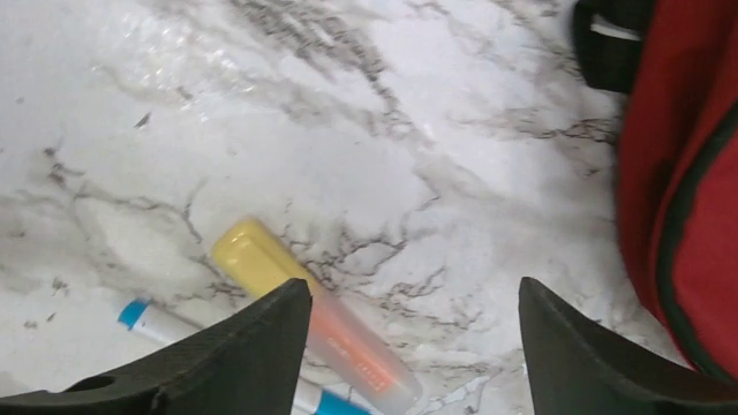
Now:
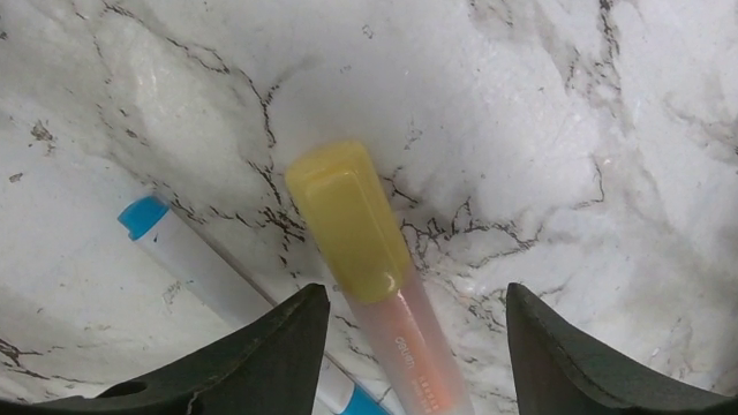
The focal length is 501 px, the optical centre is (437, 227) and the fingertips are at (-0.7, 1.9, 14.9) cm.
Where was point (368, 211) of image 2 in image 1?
[269, 258]
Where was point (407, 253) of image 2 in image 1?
[317, 281]
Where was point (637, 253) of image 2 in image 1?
[486, 223]
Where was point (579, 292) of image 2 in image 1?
[458, 267]
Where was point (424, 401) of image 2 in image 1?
[371, 382]
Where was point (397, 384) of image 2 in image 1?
[353, 381]
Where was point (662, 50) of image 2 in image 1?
[426, 88]
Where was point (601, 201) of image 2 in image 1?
[438, 198]
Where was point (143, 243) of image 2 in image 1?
[136, 330]
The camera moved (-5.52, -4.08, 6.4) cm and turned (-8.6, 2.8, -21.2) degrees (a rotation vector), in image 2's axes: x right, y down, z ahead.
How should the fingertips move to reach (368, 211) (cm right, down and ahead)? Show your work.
In image 1: (269, 258)
Lens distortion: small
With the camera's turn undone = (269, 258) rotated by (8.6, -2.8, 21.2) degrees = (254, 115)
Disparity in x = 254 - 368 = -114 px
Pixels from centre = 254 - 437 = -183 px
Depth = (focal length × move right - pixels from centre × move ahead) / disparity = (501 × (-5.52) - (-183) × 6.4) / (-114) = (-2765.52 - (-1171.2)) / (-114) = -1594.32 / (-114) = 14.0 cm
Right of the camera = (x - centre x) × depth / focal length = (368 - 437) × 14.0 / 501 = -1.9 cm
Down from the camera = (y - centre y) × depth / focal length = (211 - 227) × 14.0 / 501 = -0.4 cm
Offset = (right, down, depth) - fingertips = (-1.9, -0.4, 14.0) - (-0.7, 1.9, 14.9) = (-1.2, -2.3, -0.9) cm
Is that point where the fingertips would close? no
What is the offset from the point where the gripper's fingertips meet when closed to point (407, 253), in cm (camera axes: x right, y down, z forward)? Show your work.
In image 1: (317, 281)
Lens distortion: small
With the camera's turn undone = (317, 281) rotated by (8.6, -2.8, 21.2) degrees = (293, 155)
Disparity in x = 293 - 407 = -114 px
Pixels from centre = 293 - 437 = -144 px
Depth = (focal length × move right - pixels from centre × move ahead) / disparity = (501 × (-5.52) - (-144) × 6.4) / (-114) = (-2765.52 - (-921.6)) / (-114) = -1843.92 / (-114) = 16.2 cm
Right of the camera = (x - centre x) × depth / focal length = (407 - 437) × 16.2 / 501 = -1.0 cm
Down from the camera = (y - centre y) × depth / focal length = (253 - 227) × 16.2 / 501 = 0.8 cm
Offset = (right, down, depth) - fingertips = (-1.0, 0.8, 16.2) - (-0.7, 1.9, 14.9) = (-0.3, -1.1, 1.3) cm
Is that point where the fingertips would close? no
